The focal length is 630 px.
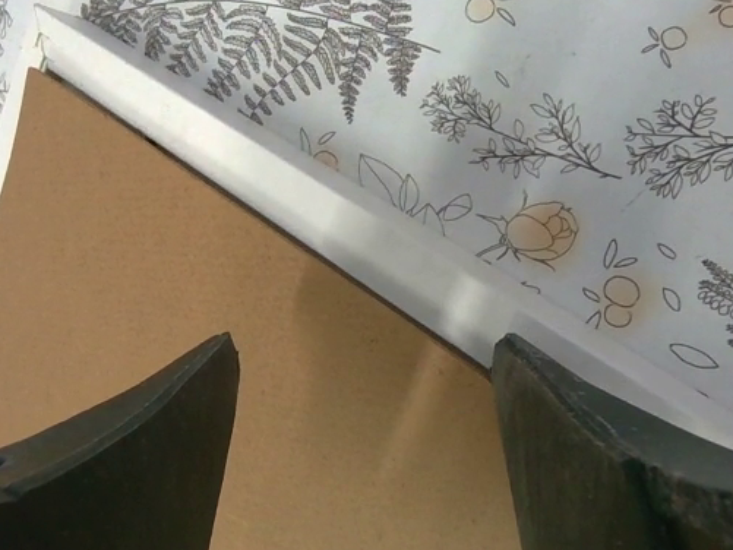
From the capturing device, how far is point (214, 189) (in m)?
0.190

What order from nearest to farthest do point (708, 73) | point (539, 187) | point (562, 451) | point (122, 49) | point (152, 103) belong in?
point (562, 451) < point (708, 73) < point (539, 187) < point (152, 103) < point (122, 49)

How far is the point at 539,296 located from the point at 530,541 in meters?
0.077

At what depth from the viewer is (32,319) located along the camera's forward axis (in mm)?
234

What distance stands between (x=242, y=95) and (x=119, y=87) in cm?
4.0

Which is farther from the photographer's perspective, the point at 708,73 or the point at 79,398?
the point at 79,398

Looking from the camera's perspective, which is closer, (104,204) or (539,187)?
(539,187)

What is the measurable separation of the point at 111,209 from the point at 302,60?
3.14 inches

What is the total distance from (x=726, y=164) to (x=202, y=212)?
14.3 centimetres

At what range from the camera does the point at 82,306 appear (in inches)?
8.68

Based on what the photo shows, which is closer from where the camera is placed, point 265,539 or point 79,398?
point 265,539

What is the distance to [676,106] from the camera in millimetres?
155

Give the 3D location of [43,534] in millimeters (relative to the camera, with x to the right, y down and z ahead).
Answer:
(-31, 25, 60)

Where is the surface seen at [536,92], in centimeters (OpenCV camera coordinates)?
(4.6, -4.9, 17.1)

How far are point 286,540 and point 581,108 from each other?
0.148 metres

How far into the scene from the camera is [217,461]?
127 millimetres

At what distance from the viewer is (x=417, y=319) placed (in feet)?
0.534

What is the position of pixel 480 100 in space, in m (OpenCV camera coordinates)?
(0.032, -0.049, 0.178)

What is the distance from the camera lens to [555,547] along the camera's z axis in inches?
3.81

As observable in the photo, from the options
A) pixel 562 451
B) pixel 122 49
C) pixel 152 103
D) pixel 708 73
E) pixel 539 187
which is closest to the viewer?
pixel 562 451

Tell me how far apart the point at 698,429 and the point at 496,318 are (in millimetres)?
52

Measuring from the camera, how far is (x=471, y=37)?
0.586ft

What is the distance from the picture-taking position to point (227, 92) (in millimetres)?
220
